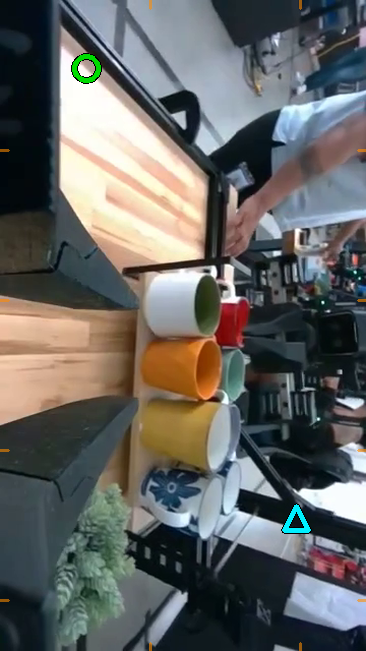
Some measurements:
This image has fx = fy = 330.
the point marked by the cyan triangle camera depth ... 63.5 centimetres
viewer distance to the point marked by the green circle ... 44.7 centimetres
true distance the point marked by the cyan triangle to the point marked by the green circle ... 83.0 centimetres
